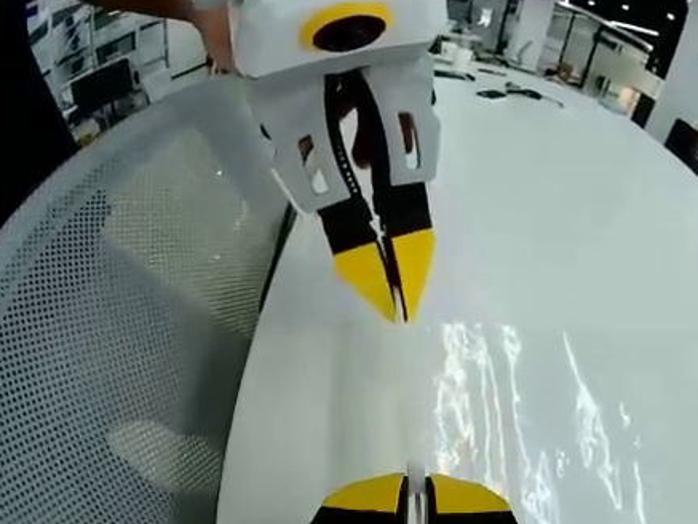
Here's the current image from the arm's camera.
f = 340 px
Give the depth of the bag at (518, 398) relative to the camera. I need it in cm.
Roughly 18.9 centimetres.
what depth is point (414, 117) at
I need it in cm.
Approximately 13.5 centimetres.
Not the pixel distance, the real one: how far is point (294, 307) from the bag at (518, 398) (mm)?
About 171 millimetres.
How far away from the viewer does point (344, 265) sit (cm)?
Somewhere near 15.7 centimetres.
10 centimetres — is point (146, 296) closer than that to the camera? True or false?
false
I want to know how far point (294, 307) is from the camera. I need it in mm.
That's 246 millimetres.
